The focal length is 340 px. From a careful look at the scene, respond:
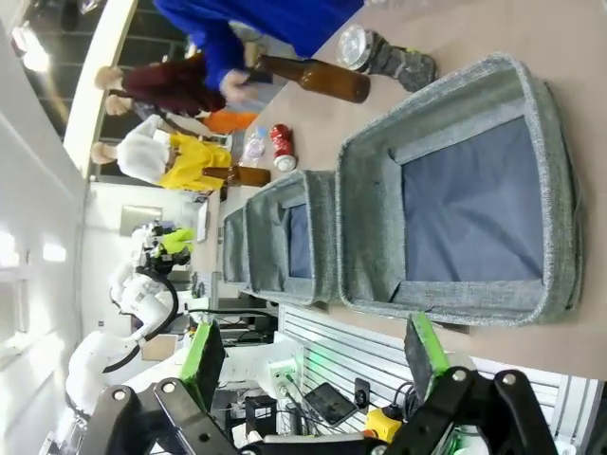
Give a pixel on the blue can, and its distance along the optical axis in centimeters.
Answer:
[387, 58], 36.1 centimeters

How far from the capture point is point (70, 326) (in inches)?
168.46

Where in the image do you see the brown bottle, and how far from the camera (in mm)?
[317,79], 507 mm

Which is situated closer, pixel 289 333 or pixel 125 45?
pixel 289 333

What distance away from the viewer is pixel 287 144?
2.664 feet

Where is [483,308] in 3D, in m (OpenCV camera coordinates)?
(0.174, 0.071, 0.299)

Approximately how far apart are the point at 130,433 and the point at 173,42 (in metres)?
6.20

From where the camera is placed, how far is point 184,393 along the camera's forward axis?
0.10 meters

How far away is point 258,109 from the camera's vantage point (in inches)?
92.59

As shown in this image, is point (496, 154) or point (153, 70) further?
point (153, 70)

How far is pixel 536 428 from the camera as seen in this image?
67 mm

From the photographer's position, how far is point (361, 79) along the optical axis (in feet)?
1.76

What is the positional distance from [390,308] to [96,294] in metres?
5.96

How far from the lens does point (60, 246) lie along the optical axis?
406.7 centimetres

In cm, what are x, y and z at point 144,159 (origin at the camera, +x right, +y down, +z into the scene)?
(-127.3, -60.2, 249.2)

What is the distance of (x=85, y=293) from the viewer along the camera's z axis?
4937 mm

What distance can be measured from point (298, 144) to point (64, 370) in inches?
195.64

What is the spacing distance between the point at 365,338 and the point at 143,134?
103.44 inches

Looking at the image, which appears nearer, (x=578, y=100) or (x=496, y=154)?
(x=578, y=100)
